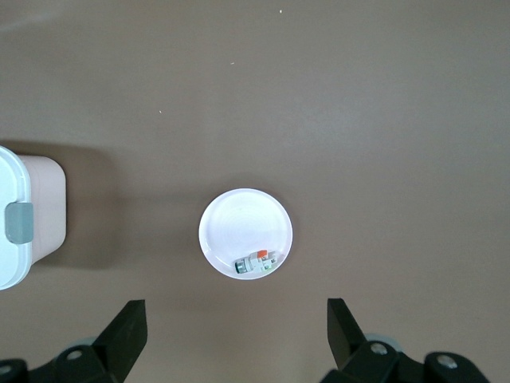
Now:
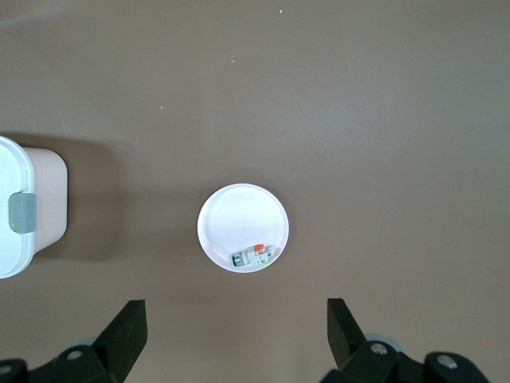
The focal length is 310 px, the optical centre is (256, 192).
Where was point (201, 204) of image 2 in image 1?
[202, 210]
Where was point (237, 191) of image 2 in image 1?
[238, 196]
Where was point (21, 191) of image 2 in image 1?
[18, 200]
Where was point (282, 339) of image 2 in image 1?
[287, 347]
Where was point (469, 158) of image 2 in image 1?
[478, 158]
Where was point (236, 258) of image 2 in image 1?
[239, 265]
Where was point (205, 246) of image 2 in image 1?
[208, 253]
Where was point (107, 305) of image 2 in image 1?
[108, 314]
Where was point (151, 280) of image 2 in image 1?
[153, 288]
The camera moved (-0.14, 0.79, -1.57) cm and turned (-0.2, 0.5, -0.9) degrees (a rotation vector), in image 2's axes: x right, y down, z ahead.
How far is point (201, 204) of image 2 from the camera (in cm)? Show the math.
Same point in image 1: (202, 210)
Lens distortion: small
With the camera's turn undone = (202, 210) rotated by (0.2, -0.5, 0.9) degrees = (199, 208)
Shift in y = 208 - 204 = 4 px, too small to triangulate
Estimated depth ≈ 63.9 cm
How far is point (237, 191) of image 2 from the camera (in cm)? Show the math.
Same point in image 1: (238, 196)
Lens distortion: small
With the camera's turn undone = (238, 196) rotated by (0.2, -0.5, 0.9) degrees = (235, 195)
Shift in y = 195 - 191 = 4 px, too small to triangulate
Estimated depth ≈ 62.7 cm
